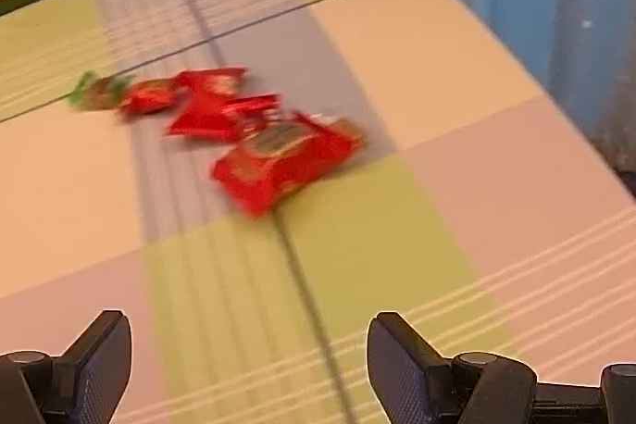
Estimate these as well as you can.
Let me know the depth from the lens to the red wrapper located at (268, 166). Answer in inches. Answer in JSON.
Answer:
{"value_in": 14.1}
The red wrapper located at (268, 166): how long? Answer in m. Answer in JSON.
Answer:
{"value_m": 0.078}
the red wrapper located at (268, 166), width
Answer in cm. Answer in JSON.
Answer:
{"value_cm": 3.7}
